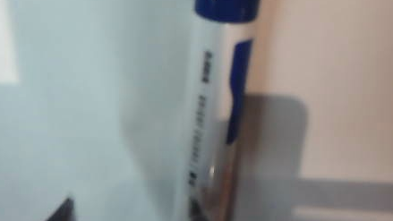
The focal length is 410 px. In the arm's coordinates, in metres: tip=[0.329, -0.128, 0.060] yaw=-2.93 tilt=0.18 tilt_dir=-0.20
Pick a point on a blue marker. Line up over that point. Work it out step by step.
Blue marker: at (232, 24)
Going straight down, the gripper lands at: (155, 140)
Gap right in the picture ~ 0.019 m
Gap up in the picture ~ 0.043 m
Picture right, in the arm's axes = (cos(yaw), sin(yaw)) = (cos(-2.93), sin(-2.93)) = (-0.978, -0.210)
Picture up, in the arm's axes = (-sin(yaw), cos(yaw)) = (0.210, -0.978)
Move = gap right * picture right + gap up * picture up = 0.019 * (-0.978, -0.210) + 0.043 * (0.210, -0.978) = (-0.010, -0.046) m
Target = tip + move = (0.329, -0.128) + (-0.010, -0.046) = (0.319, -0.174) m
Length of the move = sqrt((-0.010)**2 + (-0.046)**2) = 0.047 m
Lined up already (within 0.02 m)? 0.047 >= 0.02, so no
